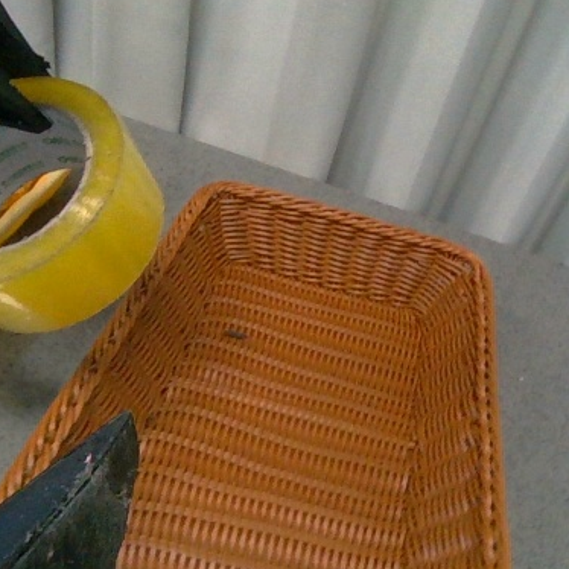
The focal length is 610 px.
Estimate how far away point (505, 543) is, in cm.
30.8
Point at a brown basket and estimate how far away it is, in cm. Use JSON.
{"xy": [298, 359], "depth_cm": 44.2}
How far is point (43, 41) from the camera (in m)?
0.631
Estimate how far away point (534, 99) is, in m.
0.596
